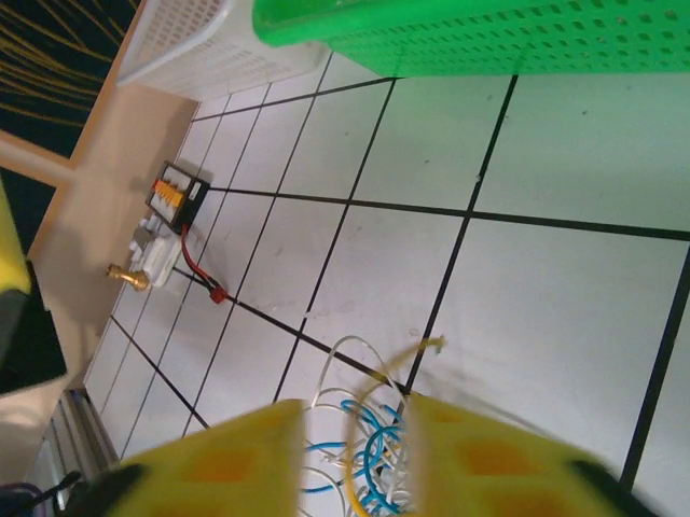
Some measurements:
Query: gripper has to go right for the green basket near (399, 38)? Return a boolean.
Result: True
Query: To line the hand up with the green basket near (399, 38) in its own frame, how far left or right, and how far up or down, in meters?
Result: 0.026m right and 0.079m up
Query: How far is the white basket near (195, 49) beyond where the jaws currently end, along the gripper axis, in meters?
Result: Around 0.336m
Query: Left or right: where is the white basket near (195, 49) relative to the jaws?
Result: Left
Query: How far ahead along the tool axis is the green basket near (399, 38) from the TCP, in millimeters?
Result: Around 182mm
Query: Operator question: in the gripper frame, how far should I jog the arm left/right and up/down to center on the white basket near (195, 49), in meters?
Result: 0.131m left and 0.075m up
